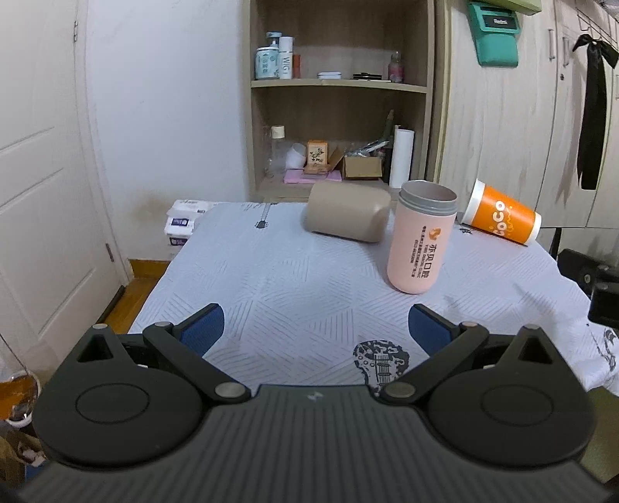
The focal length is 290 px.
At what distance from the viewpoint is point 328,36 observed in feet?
2.631

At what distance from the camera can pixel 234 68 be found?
917 millimetres

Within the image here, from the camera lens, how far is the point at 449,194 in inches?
10.67

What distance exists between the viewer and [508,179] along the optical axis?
68.7 centimetres

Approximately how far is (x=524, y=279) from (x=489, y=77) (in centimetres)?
54.8

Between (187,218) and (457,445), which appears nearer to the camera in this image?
(457,445)

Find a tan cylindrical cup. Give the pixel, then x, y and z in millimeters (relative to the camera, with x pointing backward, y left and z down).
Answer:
(348, 217), at (-380, -47, -29)

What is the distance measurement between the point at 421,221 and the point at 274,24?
917 millimetres

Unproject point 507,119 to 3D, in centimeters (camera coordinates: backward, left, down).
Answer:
(-60.1, -52.6, -32.5)

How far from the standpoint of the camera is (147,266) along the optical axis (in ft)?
4.561

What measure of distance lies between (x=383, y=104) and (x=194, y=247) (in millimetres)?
829

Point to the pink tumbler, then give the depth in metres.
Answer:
(422, 238), 0.262 metres

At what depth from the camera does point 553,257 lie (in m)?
0.812

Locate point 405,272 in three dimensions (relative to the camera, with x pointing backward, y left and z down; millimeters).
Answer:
(-291, -97, 35)

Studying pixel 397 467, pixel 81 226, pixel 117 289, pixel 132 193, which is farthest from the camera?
pixel 117 289

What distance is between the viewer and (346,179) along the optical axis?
889 millimetres

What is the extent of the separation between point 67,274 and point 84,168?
48.1 cm

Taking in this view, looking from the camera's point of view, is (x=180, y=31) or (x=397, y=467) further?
(x=180, y=31)

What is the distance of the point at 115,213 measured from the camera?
122.0 centimetres
